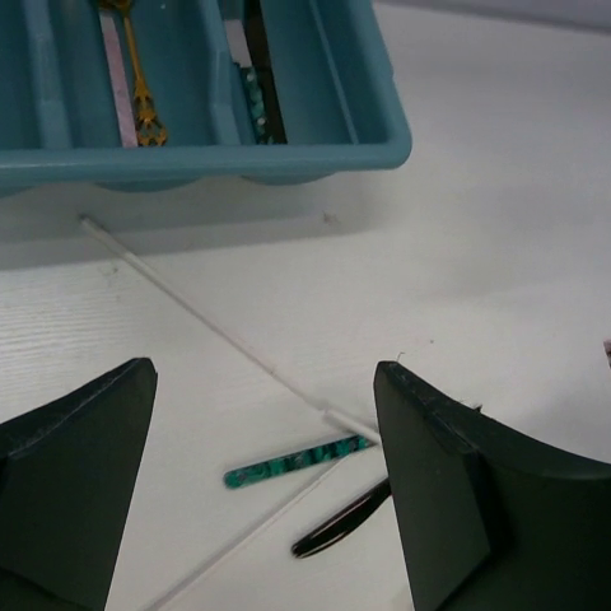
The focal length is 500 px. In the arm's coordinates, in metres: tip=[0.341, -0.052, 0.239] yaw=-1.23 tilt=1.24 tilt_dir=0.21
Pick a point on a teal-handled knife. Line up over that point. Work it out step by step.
Teal-handled knife: at (238, 477)
Where the gripper would land: (157, 434)
Gap right in the image ≈ 0.058 m
Gap up in the image ≈ -0.028 m
Image right, in the arm's axes = (cos(yaw), sin(yaw)) = (cos(-1.23), sin(-1.23)) = (0.334, -0.942)
Image up, in the arm's axes = (-sin(yaw), cos(yaw)) = (0.942, 0.334)
Move = gap right * image right + gap up * image up = 0.058 * (0.334, -0.942) + (-0.028) * (0.942, 0.334) = (-0.007, -0.064) m
Target = tip + move = (0.341, -0.052) + (-0.007, -0.064) = (0.334, -0.116) m
Distance to move = sqrt((-0.007)^2 + (-0.064)^2) = 0.064 m
Lined up already (within 0.02 m)? 0.064 >= 0.02, so no
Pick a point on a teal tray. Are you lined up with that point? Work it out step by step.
Teal tray: at (31, 73)
Where the gripper would land: (157, 434)
Gap right in the image ≈ -0.111 m
Gap up in the image ≈ 0.219 m
Image right, in the arm's axes = (cos(yaw), sin(yaw)) = (cos(-1.23), sin(-1.23)) = (0.334, -0.942)
Image up, in the arm's axes = (-sin(yaw), cos(yaw)) = (0.942, 0.334)
Move = gap right * image right + gap up * image up = -0.111 * (0.334, -0.942) + 0.219 * (0.942, 0.334) = (0.169, 0.178) m
Target = tip + move = (0.341, -0.052) + (0.169, 0.178) = (0.510, 0.126) m
Distance to move = sqrt(0.169^2 + 0.178^2) = 0.245 m
Lined up (within 0.02 m)? 0.245 >= 0.02, so no
